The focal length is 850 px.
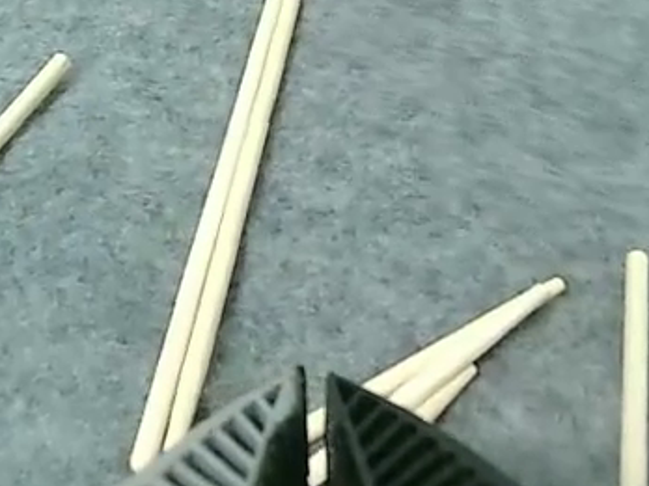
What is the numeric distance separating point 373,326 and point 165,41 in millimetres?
122

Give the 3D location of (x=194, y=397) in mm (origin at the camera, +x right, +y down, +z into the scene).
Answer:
(-29, 35, 194)

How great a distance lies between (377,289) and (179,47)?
0.108 m

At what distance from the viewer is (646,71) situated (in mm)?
272

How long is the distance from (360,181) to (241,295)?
0.050 m

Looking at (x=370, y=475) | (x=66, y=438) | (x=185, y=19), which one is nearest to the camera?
(x=370, y=475)

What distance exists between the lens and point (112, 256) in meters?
0.223

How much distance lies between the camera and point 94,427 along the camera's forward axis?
0.640 ft

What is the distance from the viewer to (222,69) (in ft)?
0.877

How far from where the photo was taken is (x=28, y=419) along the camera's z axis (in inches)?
7.71

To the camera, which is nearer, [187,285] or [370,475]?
[370,475]

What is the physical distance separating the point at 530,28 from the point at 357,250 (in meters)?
0.110

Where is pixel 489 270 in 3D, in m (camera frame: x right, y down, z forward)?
(0.044, 0.008, 0.225)

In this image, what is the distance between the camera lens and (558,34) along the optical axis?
281 mm

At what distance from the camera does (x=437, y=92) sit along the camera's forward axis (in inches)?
10.40

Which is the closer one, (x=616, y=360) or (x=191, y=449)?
(x=191, y=449)

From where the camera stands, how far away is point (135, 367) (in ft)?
0.669

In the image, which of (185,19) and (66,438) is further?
(185,19)

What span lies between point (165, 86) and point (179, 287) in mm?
75

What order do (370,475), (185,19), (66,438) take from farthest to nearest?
(185,19) → (66,438) → (370,475)

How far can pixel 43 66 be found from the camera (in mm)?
260

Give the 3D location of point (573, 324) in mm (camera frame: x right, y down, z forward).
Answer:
(64, 21, 215)

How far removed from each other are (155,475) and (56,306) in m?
0.121
